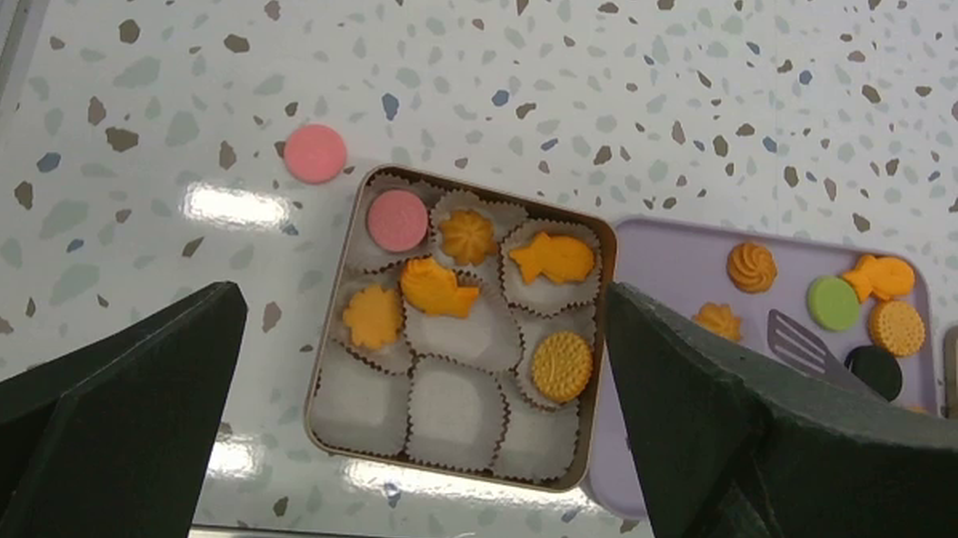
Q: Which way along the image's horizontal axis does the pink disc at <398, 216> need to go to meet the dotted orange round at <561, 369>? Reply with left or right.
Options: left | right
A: right
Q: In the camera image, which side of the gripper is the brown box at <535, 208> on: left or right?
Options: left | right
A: right
